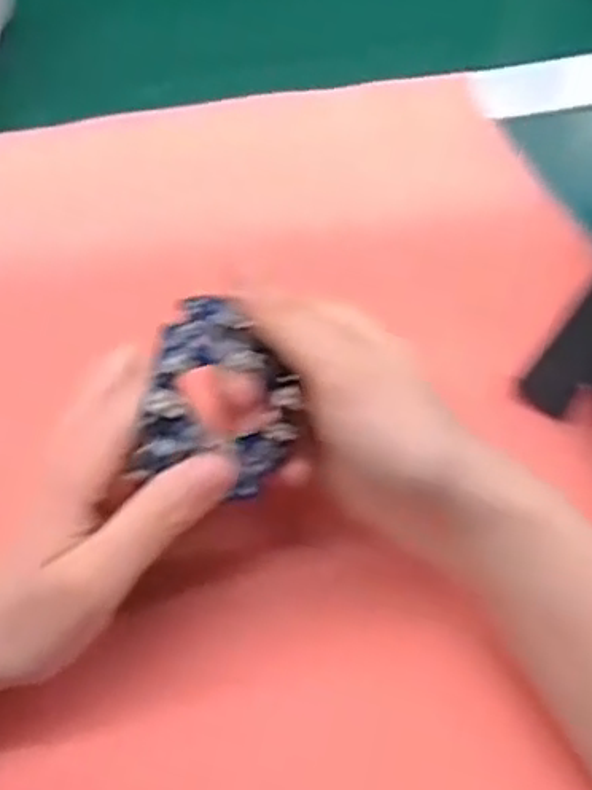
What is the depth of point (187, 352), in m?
0.293
